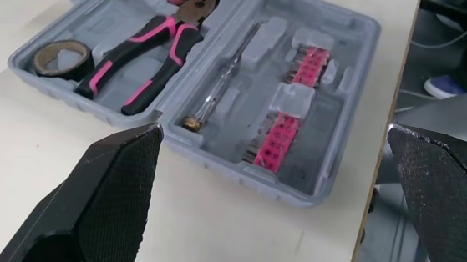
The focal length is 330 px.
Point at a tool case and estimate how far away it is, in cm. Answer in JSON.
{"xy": [291, 20], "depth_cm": 31.4}
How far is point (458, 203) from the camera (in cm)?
7.0
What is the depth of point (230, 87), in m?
0.258
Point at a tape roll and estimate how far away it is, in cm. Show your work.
Location: (48, 53)
Edges: (34, 55), (93, 63)
Apparent size = sqrt((93 - 34)^2 + (63 - 55)^2) = 60 px
Real size ≈ 4.3 cm
Distance = focal length * real size / apparent size = 330 * 4.3 / 60 = 23.6 cm
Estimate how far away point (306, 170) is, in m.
0.224
